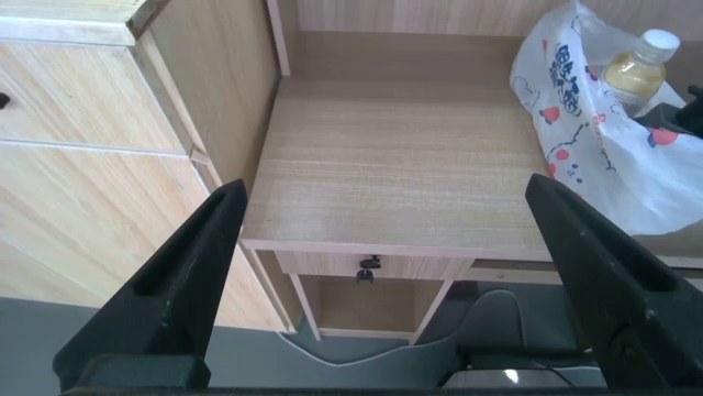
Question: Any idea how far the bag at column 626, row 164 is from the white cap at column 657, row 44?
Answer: About 13.5 centimetres, straight-line.

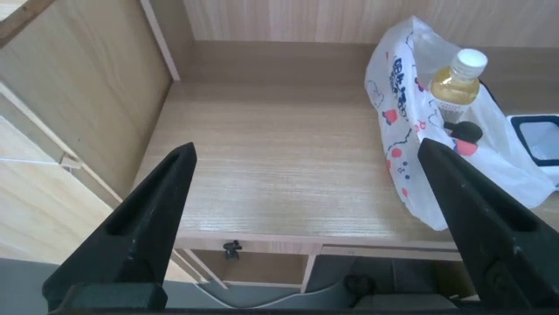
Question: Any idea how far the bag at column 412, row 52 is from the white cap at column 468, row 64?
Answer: About 9.7 centimetres, straight-line.

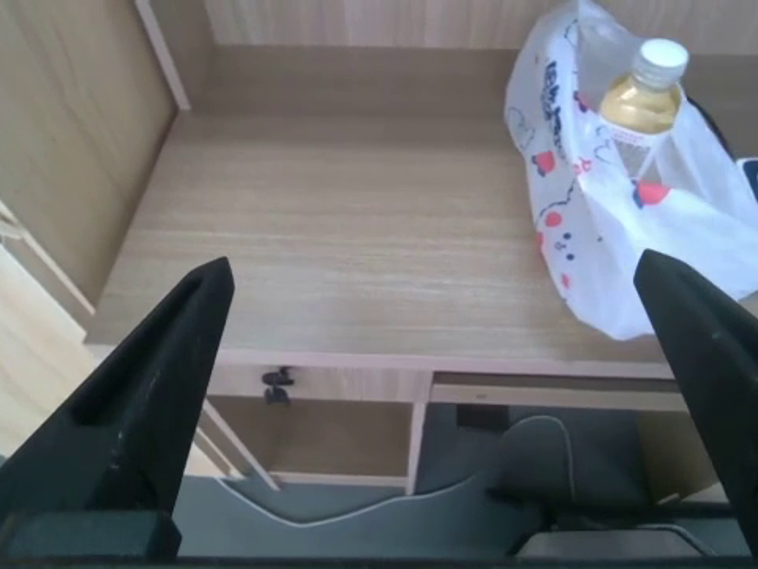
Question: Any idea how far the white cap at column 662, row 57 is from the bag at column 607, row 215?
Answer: About 13.1 centimetres, straight-line.

